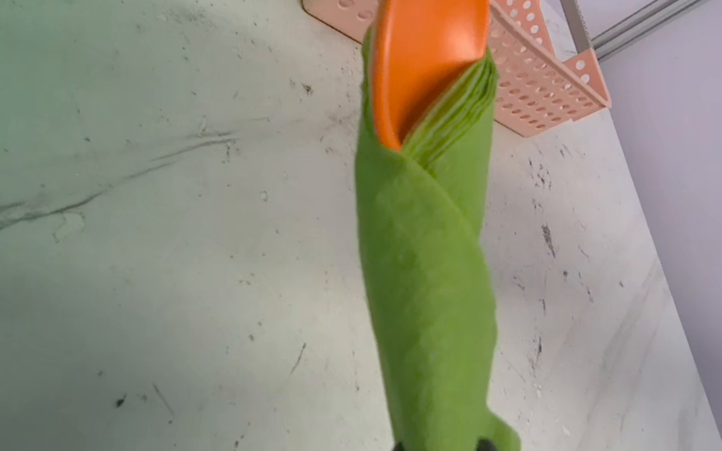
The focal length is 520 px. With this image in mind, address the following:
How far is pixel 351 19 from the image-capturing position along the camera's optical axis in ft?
1.019

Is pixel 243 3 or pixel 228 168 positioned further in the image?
pixel 243 3

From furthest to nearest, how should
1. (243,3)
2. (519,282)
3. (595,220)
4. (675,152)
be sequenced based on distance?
1. (675,152)
2. (595,220)
3. (519,282)
4. (243,3)

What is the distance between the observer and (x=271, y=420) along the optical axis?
0.696 ft

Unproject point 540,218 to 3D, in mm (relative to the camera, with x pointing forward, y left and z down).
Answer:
(440, -157, -6)

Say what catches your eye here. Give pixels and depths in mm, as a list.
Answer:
- napkin (433, 282): 84 mm

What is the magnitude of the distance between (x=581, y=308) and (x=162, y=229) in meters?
0.358

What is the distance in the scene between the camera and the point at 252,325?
22.0 cm

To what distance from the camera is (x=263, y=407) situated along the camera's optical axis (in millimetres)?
212

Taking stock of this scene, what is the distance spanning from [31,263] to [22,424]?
42mm

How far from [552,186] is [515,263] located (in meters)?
0.141

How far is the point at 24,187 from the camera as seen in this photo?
182mm

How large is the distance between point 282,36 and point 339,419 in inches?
7.17

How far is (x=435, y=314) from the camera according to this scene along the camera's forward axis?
0.083 metres

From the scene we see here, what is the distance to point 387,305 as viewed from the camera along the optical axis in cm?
8.6

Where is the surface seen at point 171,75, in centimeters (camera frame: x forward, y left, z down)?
(23.2, 7.7, -6.0)

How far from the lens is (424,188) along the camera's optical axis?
0.284 feet

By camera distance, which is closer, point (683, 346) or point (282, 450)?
point (282, 450)
